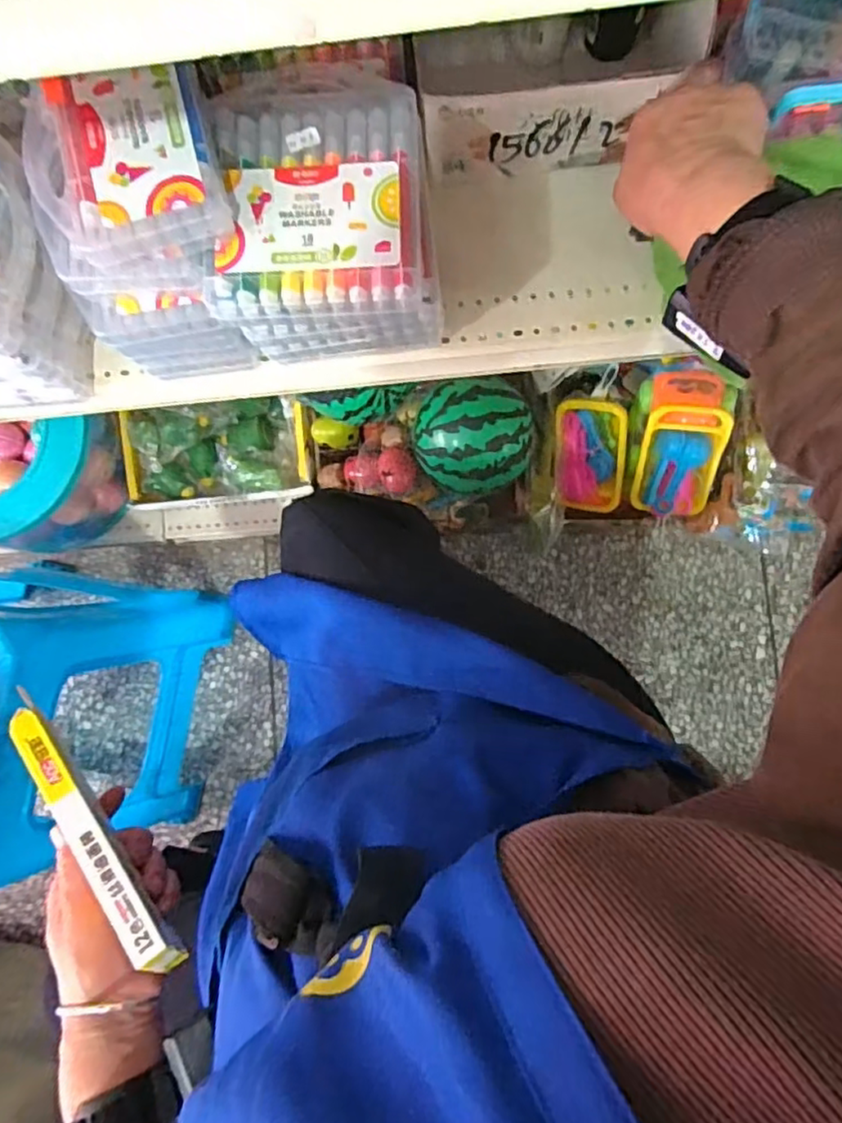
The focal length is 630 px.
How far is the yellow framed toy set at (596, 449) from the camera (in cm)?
83.2
